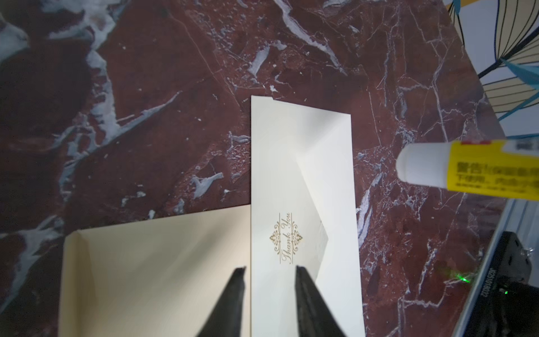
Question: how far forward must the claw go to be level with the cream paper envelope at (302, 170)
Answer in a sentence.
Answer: The along-axis distance from the fingertips to the cream paper envelope at (302, 170) works out to 9 cm.

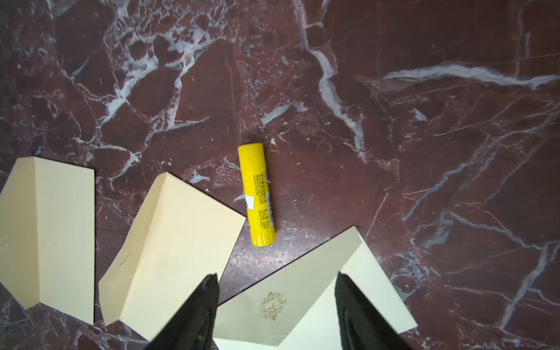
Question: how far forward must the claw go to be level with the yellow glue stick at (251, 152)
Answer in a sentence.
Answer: The along-axis distance from the fingertips to the yellow glue stick at (251, 152) works out to 12 cm.

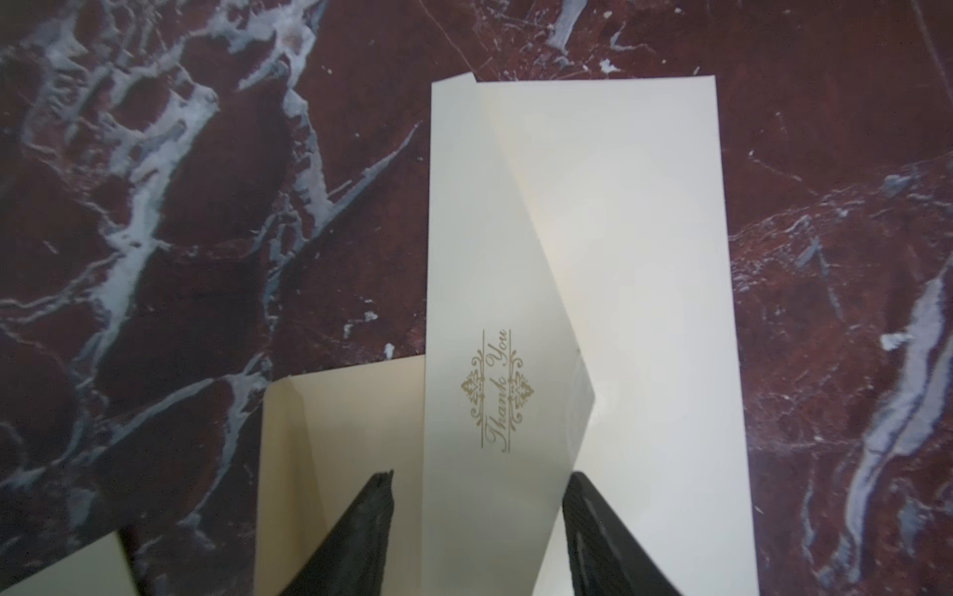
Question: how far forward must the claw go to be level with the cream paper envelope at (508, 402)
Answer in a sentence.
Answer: The along-axis distance from the fingertips to the cream paper envelope at (508, 402) works out to 3 cm.

